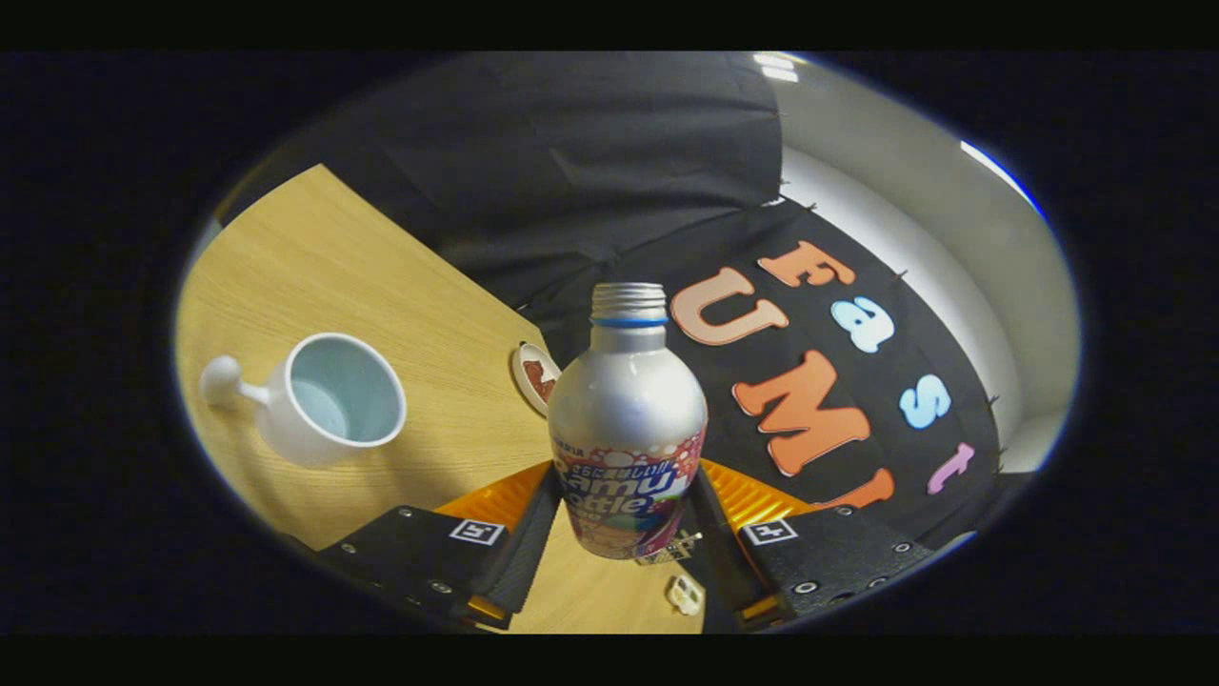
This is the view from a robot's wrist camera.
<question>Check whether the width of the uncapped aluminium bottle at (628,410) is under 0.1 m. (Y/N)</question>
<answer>Y.</answer>
